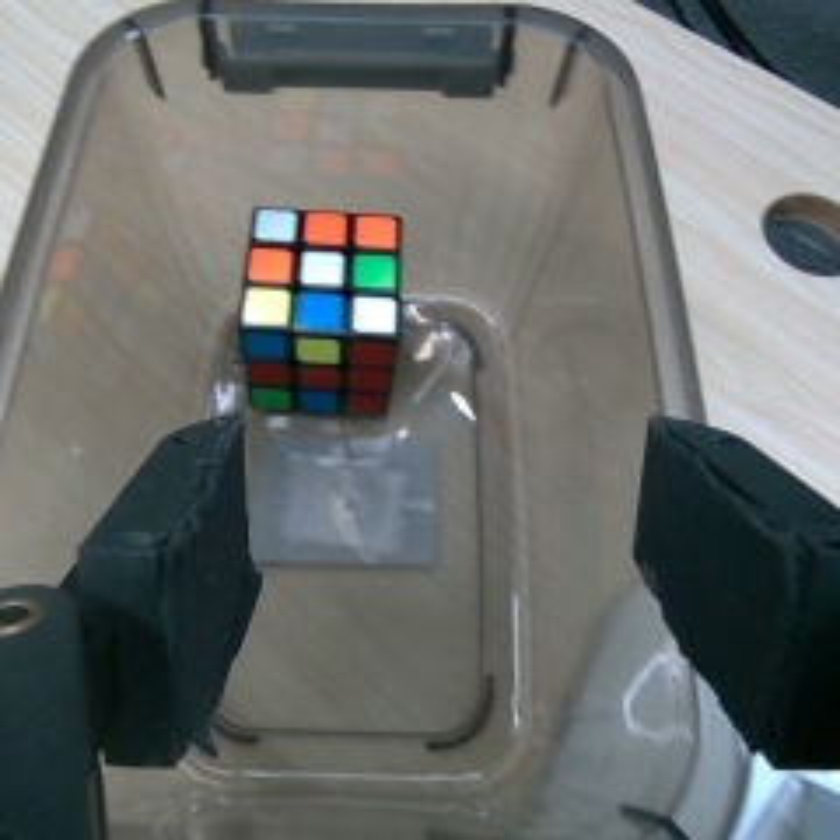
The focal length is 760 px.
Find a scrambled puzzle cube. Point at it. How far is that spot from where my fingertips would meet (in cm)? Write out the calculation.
Where the fingertips would meet: pixel (436, 463), depth ≈ 11.2 cm
Scrambled puzzle cube: pixel (320, 309), depth ≈ 26.2 cm
Forward = object depth − fingertip depth = 26.2 − 11.2 = 15.0 cm
Right of the fingertips ≈ -2.8 cm
Down from the fingertips ≈ -4.4 cm
Straight-line distance = √(forward² + right² + down²) = √(15.0² + (-2.8)² + (-4.4)²) = 15.9 cm
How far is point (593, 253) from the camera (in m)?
0.226
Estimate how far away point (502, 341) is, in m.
0.329
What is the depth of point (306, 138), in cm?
27.2
